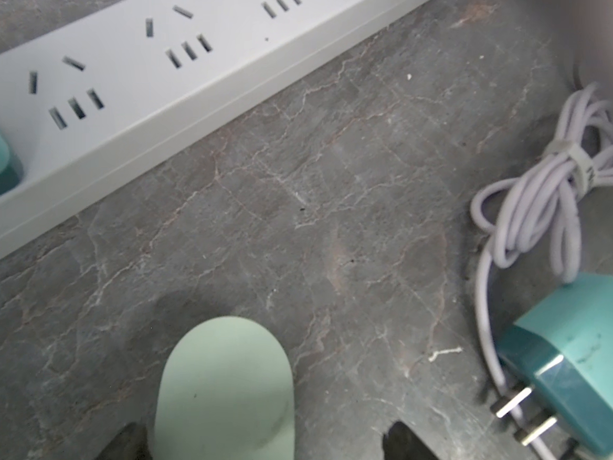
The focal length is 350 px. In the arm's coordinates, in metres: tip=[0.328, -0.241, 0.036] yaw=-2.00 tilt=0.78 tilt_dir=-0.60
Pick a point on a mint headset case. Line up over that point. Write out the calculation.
Mint headset case: pixel (222, 423)
Going straight down, the gripper lands at: (261, 430)
Error right in the image ≈ -0.012 m
Error up in the image ≈ 0.002 m
Image right, in the arm's axes = (cos(yaw), sin(yaw)) = (cos(-2.00), sin(-2.00)) = (-0.416, -0.909)
Image up, in the arm's axes = (-sin(yaw), cos(yaw)) = (0.909, -0.416)
Move = error right * image right + error up * image up = -0.012 * (-0.416, -0.909) + 0.002 * (0.909, -0.416) = (0.007, 0.010) m
Target = tip + move = (0.328, -0.241) + (0.007, 0.010) = (0.335, -0.231) m
Length of the move = sqrt(0.007^2 + 0.010^2) = 0.012 m
Already lined up (within 0.02 m)? 0.012 < 0.02, so yes
